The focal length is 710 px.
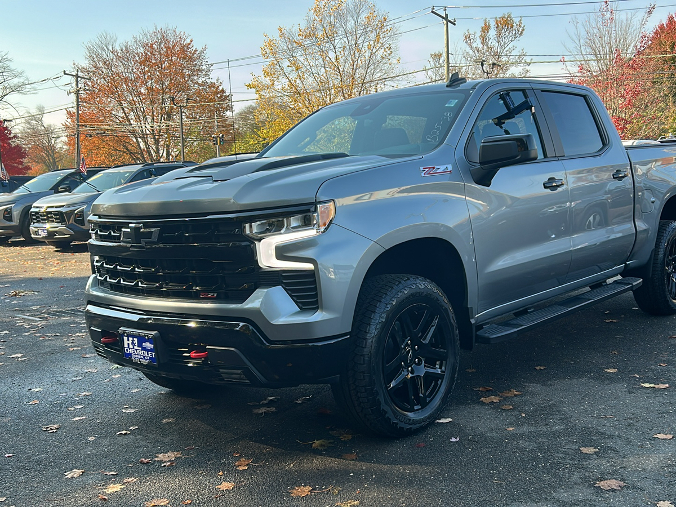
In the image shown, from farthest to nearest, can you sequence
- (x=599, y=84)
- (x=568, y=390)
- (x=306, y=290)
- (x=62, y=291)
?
(x=599, y=84) > (x=62, y=291) > (x=568, y=390) > (x=306, y=290)

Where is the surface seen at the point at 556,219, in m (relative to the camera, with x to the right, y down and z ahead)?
(1.54, -0.24, 4.91)

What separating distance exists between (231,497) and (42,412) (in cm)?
206

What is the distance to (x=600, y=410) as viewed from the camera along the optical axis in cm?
420

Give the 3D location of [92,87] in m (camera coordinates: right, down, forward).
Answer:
(-17.87, -12.13, 52.49)

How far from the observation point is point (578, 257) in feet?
17.0

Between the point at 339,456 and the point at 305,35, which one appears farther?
the point at 305,35

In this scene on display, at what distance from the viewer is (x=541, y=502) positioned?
10.1 ft

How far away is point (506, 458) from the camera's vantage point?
3.59 metres

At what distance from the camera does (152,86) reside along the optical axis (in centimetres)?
5127

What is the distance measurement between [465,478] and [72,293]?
25.2 feet

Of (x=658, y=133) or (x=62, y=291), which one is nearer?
(x=62, y=291)

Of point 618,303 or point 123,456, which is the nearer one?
point 123,456

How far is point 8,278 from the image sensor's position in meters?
11.8

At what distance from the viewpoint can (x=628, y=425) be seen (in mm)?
3930

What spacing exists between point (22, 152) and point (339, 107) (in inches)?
2629

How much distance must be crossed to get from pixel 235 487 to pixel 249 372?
0.56 meters

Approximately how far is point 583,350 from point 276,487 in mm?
3163

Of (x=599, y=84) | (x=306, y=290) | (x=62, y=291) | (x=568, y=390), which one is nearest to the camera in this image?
(x=306, y=290)

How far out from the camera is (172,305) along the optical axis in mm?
3707

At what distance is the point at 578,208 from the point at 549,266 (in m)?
0.57

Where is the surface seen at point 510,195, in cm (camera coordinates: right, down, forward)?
(112, -37, 452)

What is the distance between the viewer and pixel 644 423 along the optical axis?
3956mm
